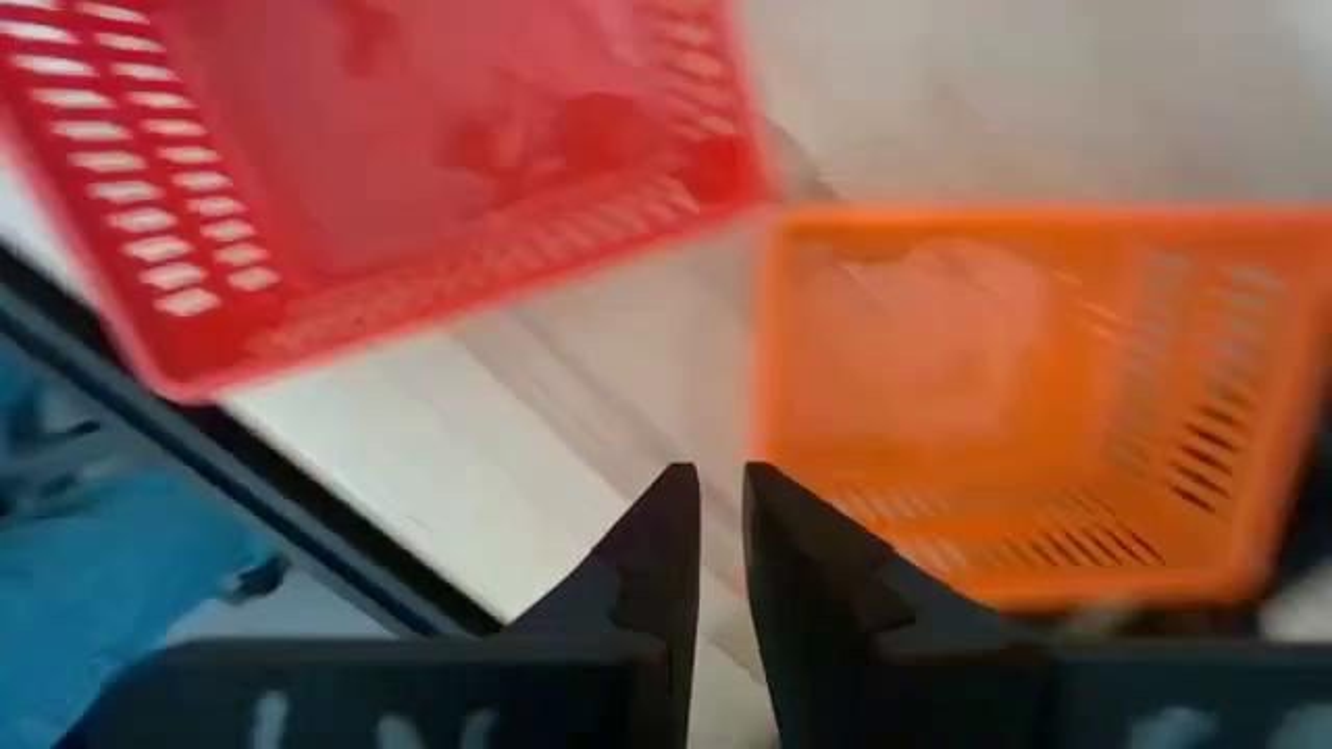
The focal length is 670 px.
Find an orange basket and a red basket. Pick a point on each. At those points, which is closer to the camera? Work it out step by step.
Orange basket: pixel (1043, 367), depth: about 22.3 cm
Red basket: pixel (325, 167), depth: about 18.9 cm
Comparison: 18.9 < 22.3
Closer: red basket
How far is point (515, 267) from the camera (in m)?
0.16
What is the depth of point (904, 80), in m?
0.19
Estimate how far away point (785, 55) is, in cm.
18.9
